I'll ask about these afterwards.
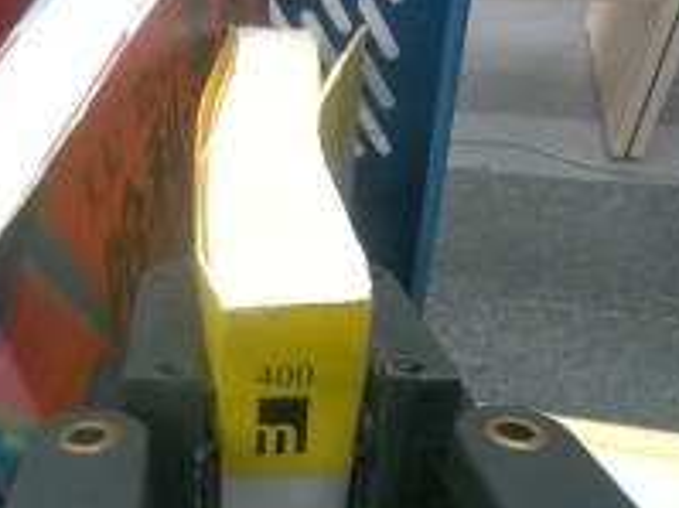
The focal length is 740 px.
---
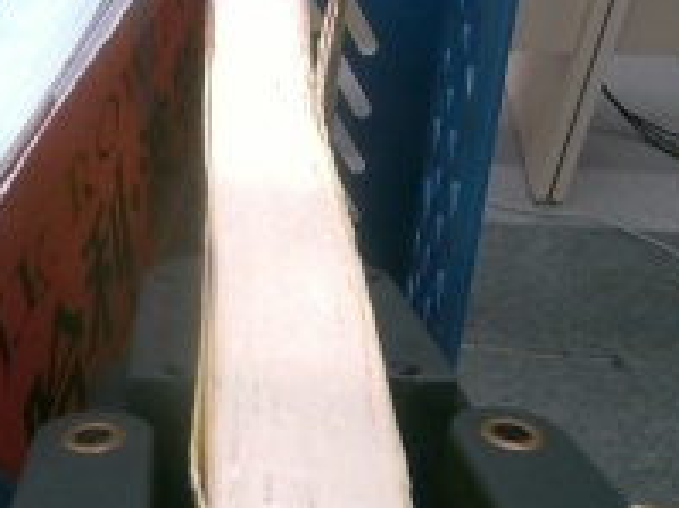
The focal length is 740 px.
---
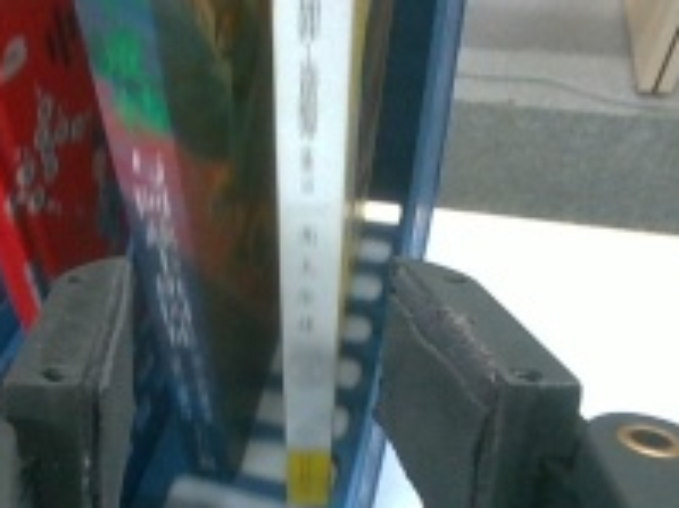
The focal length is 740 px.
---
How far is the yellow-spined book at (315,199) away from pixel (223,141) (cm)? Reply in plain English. Looks like 5.7 cm.
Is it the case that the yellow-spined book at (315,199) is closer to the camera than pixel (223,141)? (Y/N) Y
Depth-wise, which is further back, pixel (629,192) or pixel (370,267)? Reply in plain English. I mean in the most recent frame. Pixel (629,192) is the more distant one.
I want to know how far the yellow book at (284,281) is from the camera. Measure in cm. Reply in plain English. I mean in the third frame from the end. Estimated at 7.8 cm.
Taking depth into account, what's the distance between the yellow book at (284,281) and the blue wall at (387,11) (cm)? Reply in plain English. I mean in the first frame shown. approx 18.2 cm
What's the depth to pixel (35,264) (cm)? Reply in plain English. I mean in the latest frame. Depth: 19.9 cm.
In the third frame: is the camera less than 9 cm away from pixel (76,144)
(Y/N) N
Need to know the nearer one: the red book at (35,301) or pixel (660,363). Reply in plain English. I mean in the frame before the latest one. The red book at (35,301) is closer.
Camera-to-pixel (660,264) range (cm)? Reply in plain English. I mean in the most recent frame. The camera is 36.6 cm from pixel (660,264).
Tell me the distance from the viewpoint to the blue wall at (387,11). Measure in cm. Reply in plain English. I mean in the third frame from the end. Depth: 24.1 cm.
